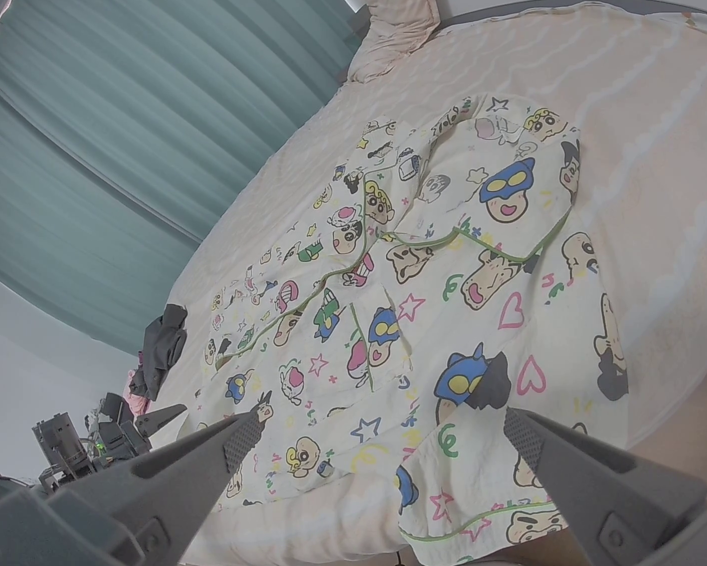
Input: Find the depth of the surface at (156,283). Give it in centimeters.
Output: 176.8 centimeters
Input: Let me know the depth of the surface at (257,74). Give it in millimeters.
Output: 1167 millimeters
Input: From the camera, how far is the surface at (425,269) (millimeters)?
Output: 200 millimeters
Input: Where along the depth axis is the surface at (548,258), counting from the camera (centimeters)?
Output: 14.1 centimeters
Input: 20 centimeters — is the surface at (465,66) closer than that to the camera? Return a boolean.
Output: False
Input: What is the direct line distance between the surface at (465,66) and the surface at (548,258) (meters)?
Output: 0.471 meters
